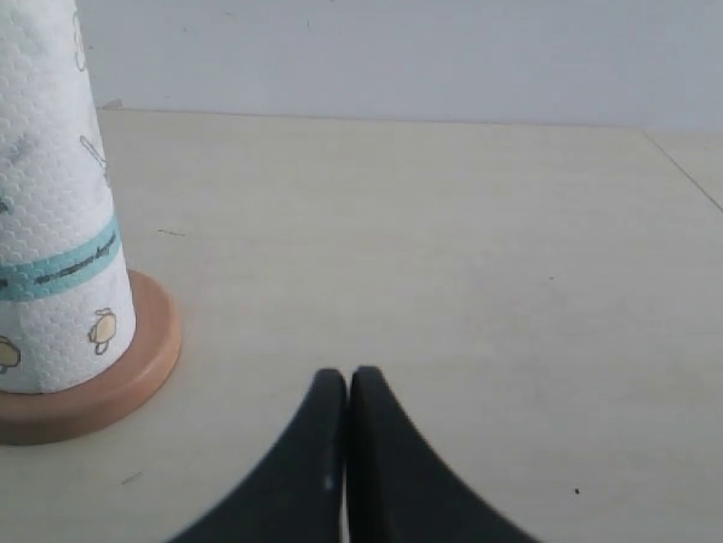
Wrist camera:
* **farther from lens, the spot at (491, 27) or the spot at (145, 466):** spot at (491, 27)
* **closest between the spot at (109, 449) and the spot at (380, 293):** spot at (109, 449)
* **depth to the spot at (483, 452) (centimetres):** 31.4
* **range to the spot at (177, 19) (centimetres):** 59.2
